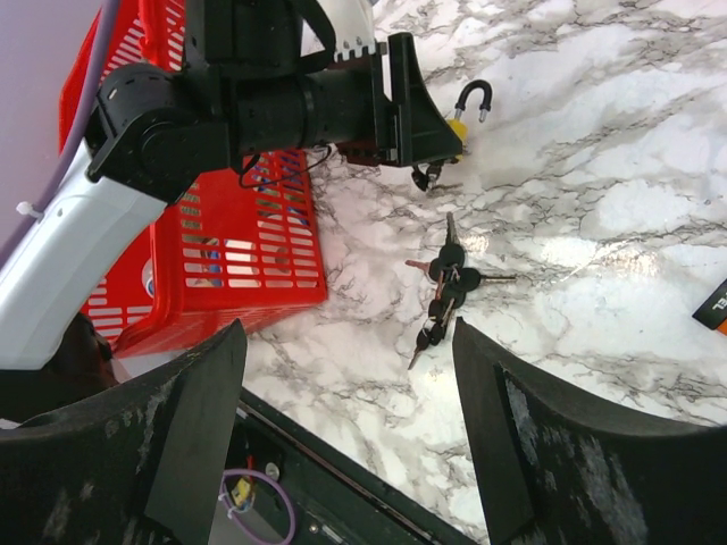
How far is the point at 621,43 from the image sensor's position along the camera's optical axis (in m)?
0.375

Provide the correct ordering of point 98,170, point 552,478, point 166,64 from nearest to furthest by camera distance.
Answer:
point 552,478
point 98,170
point 166,64

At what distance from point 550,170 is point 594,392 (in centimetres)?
19.9

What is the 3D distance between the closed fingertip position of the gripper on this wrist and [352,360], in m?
0.419

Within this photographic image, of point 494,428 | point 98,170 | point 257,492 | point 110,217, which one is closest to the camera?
point 494,428

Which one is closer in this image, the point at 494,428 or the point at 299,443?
the point at 494,428

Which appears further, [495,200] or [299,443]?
[299,443]

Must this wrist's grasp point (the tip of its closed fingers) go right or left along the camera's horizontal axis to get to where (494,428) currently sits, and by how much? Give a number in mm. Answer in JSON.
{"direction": "right", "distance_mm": 35}

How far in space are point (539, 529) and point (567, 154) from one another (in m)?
0.388

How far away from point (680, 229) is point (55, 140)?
82.5 centimetres

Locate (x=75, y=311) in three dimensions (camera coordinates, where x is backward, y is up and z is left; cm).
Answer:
(-33.8, -2.8, 22.3)

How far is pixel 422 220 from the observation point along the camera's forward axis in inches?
19.81

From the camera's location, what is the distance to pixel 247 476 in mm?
678

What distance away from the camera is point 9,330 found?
1.032 feet

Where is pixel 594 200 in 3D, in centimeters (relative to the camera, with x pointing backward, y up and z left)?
(-38.1, 6.4, -19.6)

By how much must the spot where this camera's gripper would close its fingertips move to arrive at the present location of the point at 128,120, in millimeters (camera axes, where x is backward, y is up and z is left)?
(-114, 111, 135)

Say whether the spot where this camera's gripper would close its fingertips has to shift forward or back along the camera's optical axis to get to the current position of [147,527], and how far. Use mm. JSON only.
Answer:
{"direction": "back", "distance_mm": 67}

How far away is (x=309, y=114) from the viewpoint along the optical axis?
324mm

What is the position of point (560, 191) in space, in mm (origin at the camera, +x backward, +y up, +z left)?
(-401, 75, -175)

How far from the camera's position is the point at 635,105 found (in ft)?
1.196

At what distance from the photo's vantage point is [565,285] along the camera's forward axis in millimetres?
392

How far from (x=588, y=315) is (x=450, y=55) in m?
0.318

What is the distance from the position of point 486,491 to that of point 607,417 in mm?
50

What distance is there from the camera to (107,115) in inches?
10.98

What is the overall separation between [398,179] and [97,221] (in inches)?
12.97

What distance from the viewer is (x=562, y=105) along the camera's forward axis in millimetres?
405

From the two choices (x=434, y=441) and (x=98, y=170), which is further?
(x=434, y=441)
